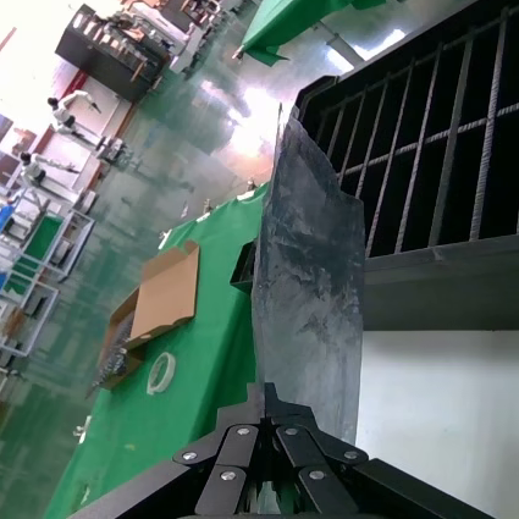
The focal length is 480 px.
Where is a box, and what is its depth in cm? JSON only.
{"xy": [161, 305], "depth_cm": 116.3}
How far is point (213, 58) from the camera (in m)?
5.92
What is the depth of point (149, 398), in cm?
105.1
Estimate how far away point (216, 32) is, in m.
6.34
